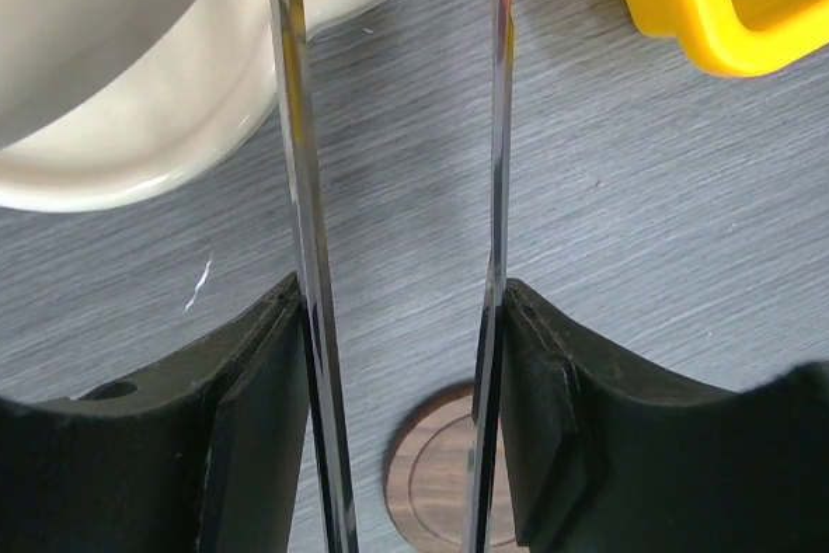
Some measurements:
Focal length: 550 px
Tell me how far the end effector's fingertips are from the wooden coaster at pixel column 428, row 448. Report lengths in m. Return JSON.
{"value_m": 0.111}

